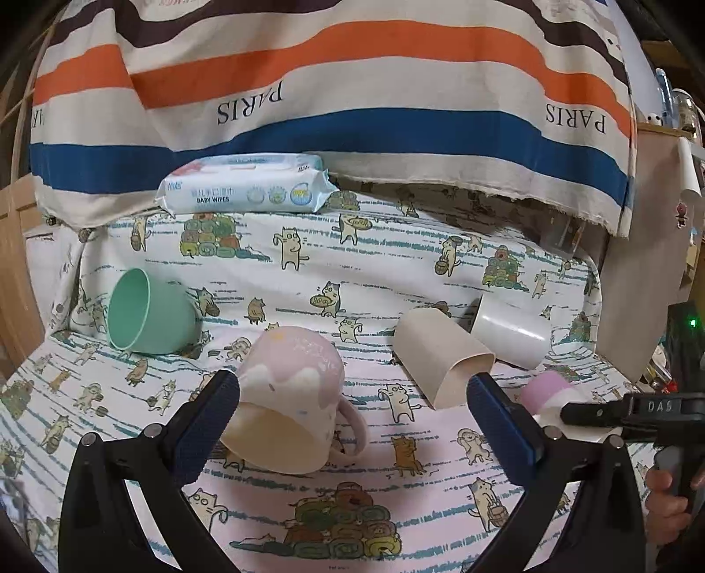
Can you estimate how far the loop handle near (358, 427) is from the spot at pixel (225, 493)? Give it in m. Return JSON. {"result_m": 0.124}
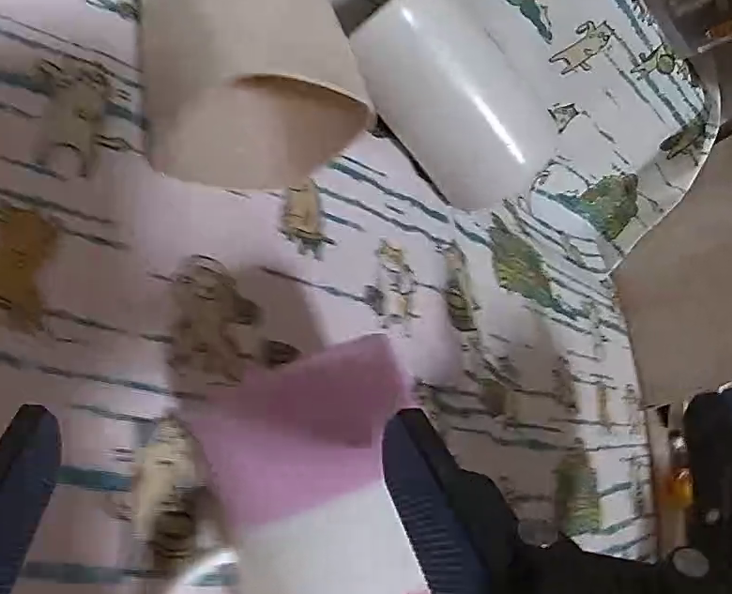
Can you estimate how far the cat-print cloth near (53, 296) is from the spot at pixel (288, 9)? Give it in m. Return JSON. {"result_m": 0.122}
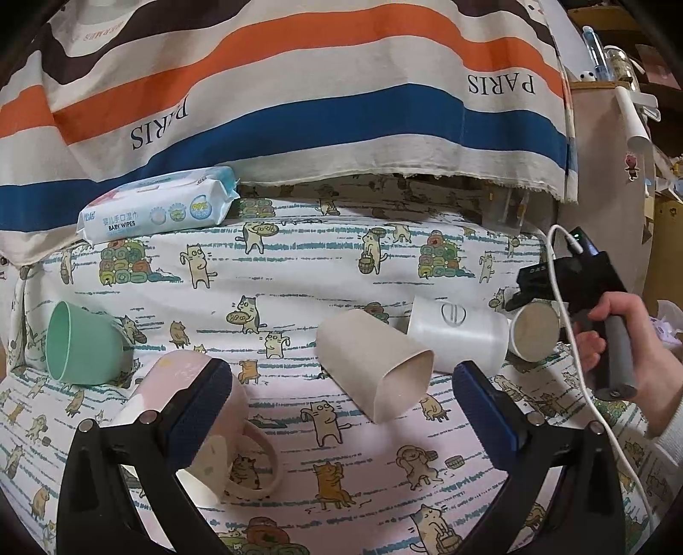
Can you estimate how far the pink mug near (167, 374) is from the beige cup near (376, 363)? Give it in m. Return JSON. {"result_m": 0.149}
